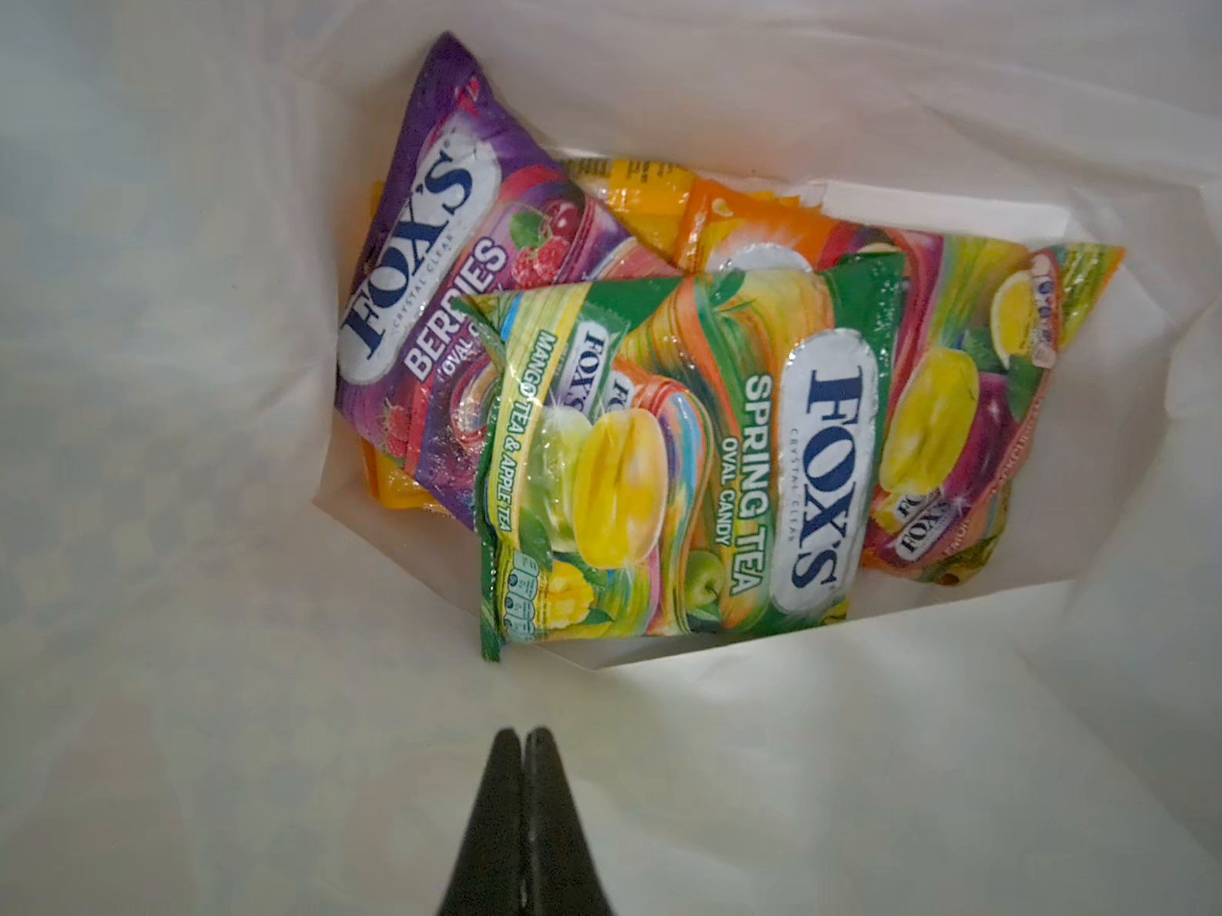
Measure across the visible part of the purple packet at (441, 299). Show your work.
Physical span: about 11.6 cm
Opposite edges: (346, 417), (554, 161)
Span in the image = sqrt((554 - 346)^2 + (417 - 161)^2) = 330 px
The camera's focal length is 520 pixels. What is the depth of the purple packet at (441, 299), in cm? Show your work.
Distance = focal length * physical span / span in the image = 520 * 11.6 / 330 = 18.3 cm
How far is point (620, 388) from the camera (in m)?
0.170
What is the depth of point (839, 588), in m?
0.197
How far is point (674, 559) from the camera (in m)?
0.184
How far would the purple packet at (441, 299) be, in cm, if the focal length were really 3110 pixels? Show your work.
Distance = focal length * physical span / span in the image = 3110 * 11.6 / 330 = 109.3 cm
